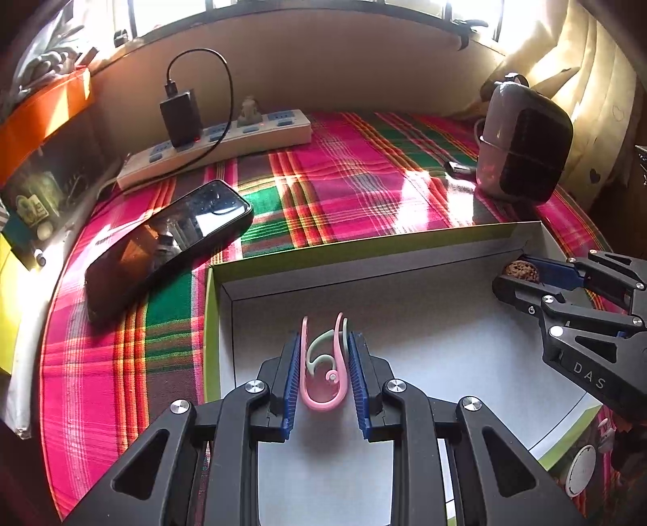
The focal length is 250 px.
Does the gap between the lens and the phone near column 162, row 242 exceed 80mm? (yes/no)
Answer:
Yes
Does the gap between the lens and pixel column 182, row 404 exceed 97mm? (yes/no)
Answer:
No
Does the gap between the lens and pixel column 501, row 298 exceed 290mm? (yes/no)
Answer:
No
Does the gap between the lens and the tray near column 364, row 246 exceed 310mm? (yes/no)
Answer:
No
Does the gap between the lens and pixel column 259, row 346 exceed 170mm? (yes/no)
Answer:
No
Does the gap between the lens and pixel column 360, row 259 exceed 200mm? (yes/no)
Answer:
No
